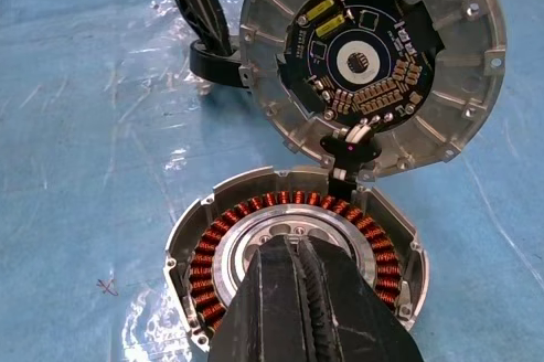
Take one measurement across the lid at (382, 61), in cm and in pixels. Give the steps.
True size ≈ 8.8 cm
Opposite edges: (242, 61), (504, 61)
Apparent size = 504 − 242 = 262 px
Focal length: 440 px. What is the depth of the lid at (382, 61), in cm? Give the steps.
Distance = focal length × true size ÷ apparent size = 440 × 8.8 ÷ 262 = 14.8 cm
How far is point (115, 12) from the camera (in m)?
0.41
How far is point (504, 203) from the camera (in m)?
0.21
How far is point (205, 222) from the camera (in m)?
0.18
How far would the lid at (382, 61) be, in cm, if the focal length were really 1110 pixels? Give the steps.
Distance = focal length × true size ÷ apparent size = 1110 × 8.8 ÷ 262 = 37.3 cm
